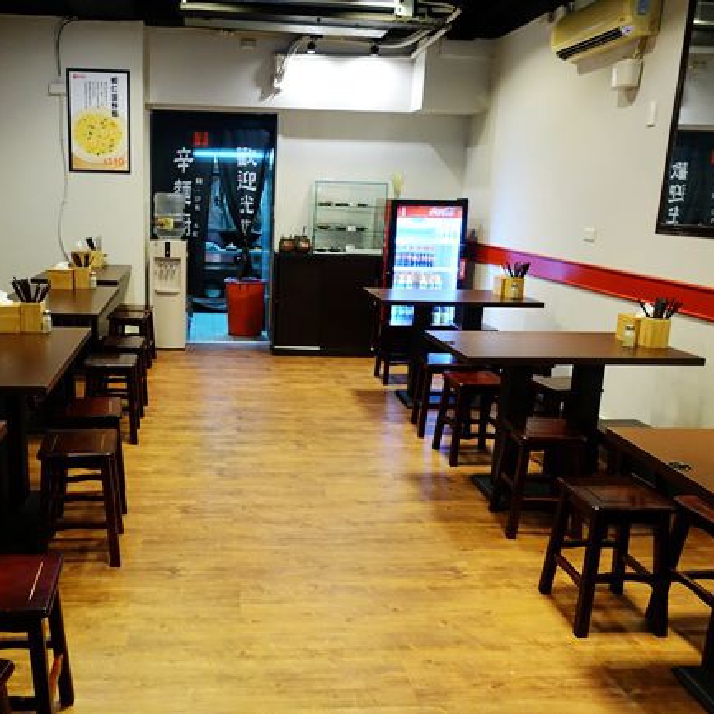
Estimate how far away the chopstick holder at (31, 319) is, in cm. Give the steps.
Edges: (32, 302), (32, 333)
Real span: about 14.5 cm
Span in the image = 333 - 302 = 31 px
Focal length: about 710 px
Distance from the camera = focal length * real span / span in the image = 710 * 14.5 / 31 = 332.1 cm
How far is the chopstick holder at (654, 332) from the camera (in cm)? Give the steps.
Edges: (637, 332), (670, 332)
Real span: about 15.5 cm
Span in the image = 670 - 637 = 33 px
Distance from the camera = focal length * real span / span in the image = 710 * 15.5 / 33 = 333.5 cm
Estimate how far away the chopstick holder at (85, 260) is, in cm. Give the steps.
Edges: (69, 258), (105, 260)
Real span: about 30.0 cm
Span in the image = sqrt((105 - 69)^2 + (260 - 258)^2) = 36 px
Distance from the camera = focal length * real span / span in the image = 710 * 30.0 / 36 = 591.7 cm
